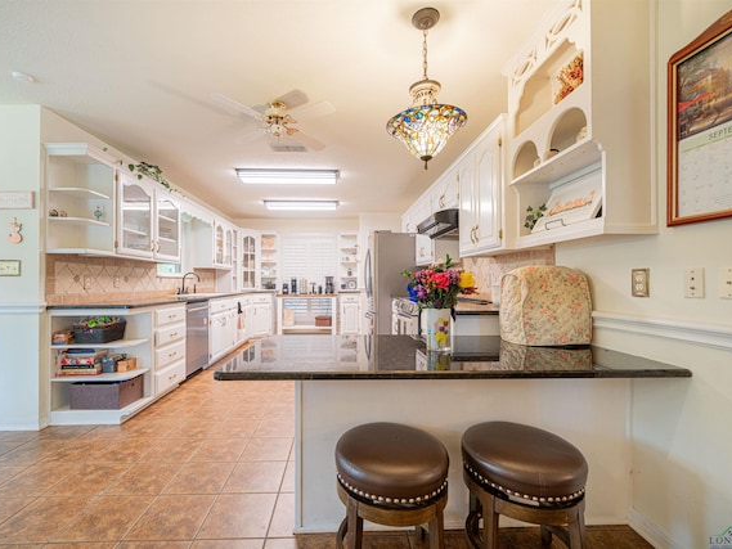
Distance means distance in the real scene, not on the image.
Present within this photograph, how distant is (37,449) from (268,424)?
1526 mm

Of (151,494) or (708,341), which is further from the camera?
(151,494)

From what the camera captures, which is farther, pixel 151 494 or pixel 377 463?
pixel 151 494

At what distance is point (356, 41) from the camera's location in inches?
68.8

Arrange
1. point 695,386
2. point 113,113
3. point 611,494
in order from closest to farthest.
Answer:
point 695,386 < point 611,494 < point 113,113

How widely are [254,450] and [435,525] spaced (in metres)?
1.51

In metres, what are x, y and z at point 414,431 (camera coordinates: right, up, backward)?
(0.19, -0.62, -1.25)

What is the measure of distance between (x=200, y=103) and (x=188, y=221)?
112 inches

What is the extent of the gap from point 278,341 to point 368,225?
15.0 ft

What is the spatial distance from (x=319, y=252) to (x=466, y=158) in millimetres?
4326

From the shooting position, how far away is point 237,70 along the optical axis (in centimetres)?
196

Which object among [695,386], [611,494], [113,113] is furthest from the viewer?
[113,113]

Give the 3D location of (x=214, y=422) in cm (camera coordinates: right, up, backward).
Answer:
(-125, -121, -255)

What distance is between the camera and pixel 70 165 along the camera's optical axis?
2.65 meters

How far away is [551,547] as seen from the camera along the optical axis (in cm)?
140

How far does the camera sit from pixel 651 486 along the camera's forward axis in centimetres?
142

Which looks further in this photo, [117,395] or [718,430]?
[117,395]

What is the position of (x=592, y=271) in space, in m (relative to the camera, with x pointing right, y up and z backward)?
(1.17, 0.01, -1.67)

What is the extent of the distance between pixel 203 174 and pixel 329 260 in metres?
3.22

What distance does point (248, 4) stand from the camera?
4.95ft

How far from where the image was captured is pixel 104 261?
3037 mm

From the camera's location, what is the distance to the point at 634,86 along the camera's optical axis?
4.43ft

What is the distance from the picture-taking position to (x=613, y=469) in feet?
4.96
